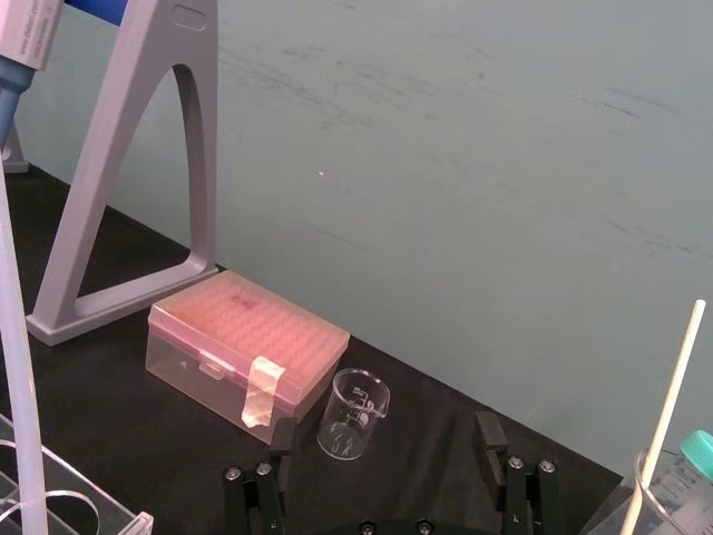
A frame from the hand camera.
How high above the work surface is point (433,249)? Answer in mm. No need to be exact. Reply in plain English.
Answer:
Relative to the work surface, the height of point (433,249) is 23 mm.
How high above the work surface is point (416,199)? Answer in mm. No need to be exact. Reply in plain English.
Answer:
Relative to the work surface, the height of point (416,199) is 81 mm.
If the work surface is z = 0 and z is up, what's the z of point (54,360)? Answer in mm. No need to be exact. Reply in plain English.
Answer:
Point (54,360) is 0 mm above the work surface.
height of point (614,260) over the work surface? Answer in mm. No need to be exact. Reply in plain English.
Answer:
Relative to the work surface, the height of point (614,260) is 113 mm.
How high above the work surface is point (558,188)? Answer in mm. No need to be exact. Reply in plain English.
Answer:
Point (558,188) is 169 mm above the work surface.
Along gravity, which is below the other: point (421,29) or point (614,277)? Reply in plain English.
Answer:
Of point (421,29) and point (614,277), point (614,277) is lower.
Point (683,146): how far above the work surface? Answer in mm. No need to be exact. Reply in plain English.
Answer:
Point (683,146) is 264 mm above the work surface.
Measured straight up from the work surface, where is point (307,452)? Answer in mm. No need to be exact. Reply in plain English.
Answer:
Point (307,452) is 0 mm above the work surface.
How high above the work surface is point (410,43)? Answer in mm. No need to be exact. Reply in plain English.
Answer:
Relative to the work surface, the height of point (410,43) is 270 mm.
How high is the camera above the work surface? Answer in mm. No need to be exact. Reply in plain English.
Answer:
The camera is 232 mm above the work surface.
